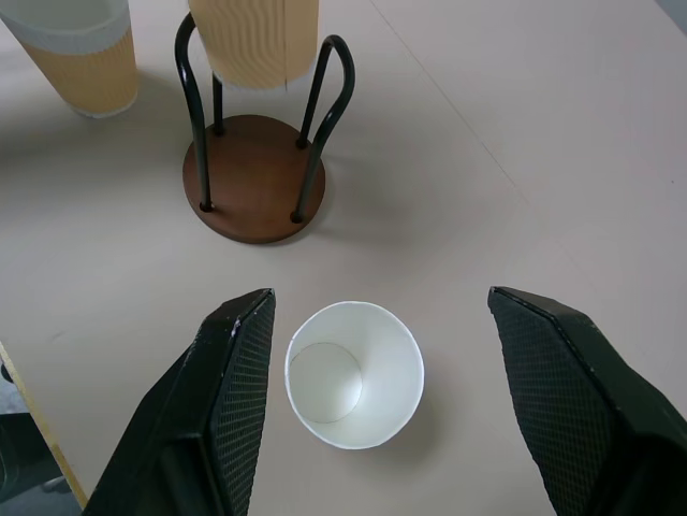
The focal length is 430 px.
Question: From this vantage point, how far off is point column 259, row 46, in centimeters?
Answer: about 19.4 cm

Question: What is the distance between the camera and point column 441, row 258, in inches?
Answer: about 13.3 in

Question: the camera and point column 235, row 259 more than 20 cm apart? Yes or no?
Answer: yes

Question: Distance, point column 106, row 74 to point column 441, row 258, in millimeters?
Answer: about 270 mm

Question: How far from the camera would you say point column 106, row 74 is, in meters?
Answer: about 0.273 m

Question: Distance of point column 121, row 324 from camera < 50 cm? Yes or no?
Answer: yes

